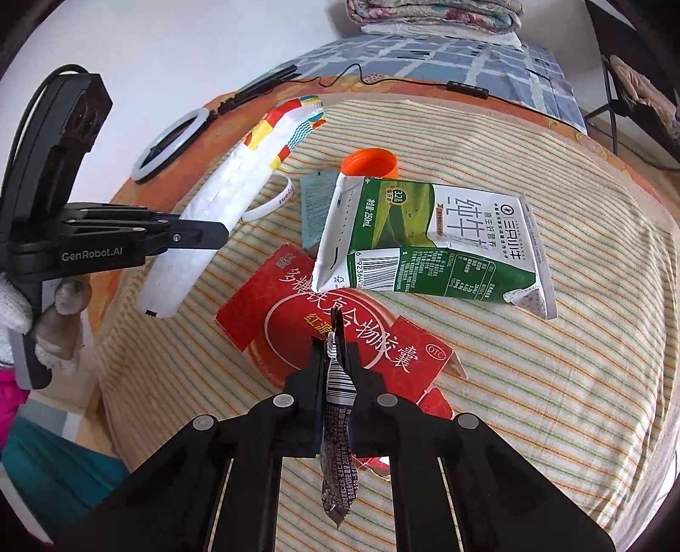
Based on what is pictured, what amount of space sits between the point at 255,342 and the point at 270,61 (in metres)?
1.06

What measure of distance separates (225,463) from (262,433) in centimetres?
1.8

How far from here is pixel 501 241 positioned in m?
0.12

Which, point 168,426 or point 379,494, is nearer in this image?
point 379,494

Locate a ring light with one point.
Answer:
(170,145)

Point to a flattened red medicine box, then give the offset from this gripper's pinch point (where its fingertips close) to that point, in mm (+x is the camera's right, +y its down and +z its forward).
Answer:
(369, 359), offset (17, 4, 1)

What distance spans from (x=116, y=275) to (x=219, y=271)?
256 millimetres

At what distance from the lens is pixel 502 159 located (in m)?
0.19

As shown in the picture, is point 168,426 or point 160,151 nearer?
point 168,426

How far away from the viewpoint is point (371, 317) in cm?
14.1

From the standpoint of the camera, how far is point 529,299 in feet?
0.38

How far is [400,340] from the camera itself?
131 mm

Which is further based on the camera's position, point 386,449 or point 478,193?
point 478,193

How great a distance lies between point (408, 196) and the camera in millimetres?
154

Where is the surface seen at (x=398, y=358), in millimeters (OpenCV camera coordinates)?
(32, 39, 127)

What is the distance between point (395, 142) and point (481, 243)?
0.16 m

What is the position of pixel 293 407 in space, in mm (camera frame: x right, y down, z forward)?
(-13, 41, 78)

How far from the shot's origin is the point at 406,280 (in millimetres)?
142

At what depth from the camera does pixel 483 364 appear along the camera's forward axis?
12.9cm
